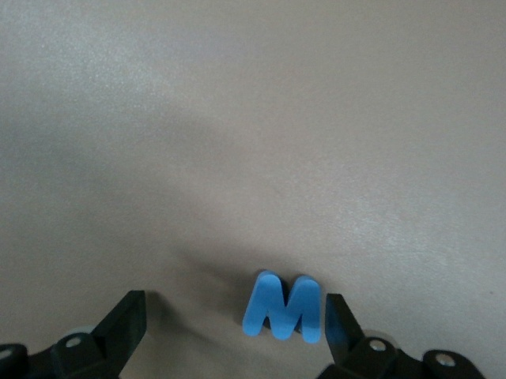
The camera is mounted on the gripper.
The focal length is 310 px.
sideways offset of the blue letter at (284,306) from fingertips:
Right 2.4 centimetres.
